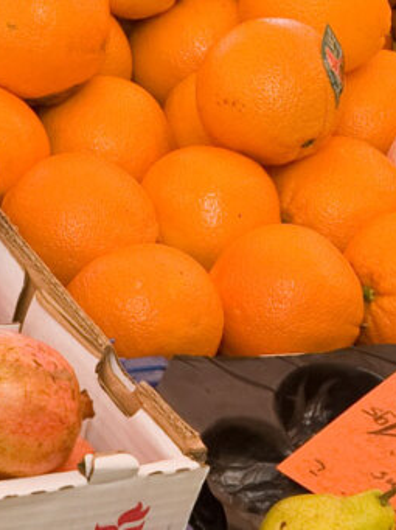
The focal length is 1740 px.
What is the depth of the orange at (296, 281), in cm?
218.9
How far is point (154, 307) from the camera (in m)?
2.105
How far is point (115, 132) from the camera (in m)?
2.443
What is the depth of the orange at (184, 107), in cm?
249.4
